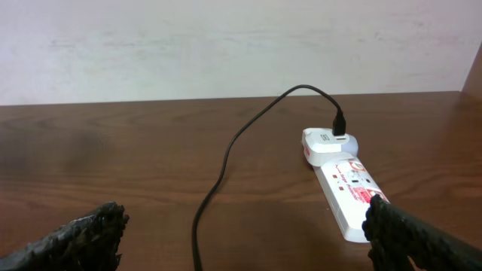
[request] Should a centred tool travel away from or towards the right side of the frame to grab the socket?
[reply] towards
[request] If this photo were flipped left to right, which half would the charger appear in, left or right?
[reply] left
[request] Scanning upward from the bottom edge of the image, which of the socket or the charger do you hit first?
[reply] the socket
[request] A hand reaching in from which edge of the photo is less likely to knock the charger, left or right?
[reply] left
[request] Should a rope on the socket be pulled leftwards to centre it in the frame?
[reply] yes
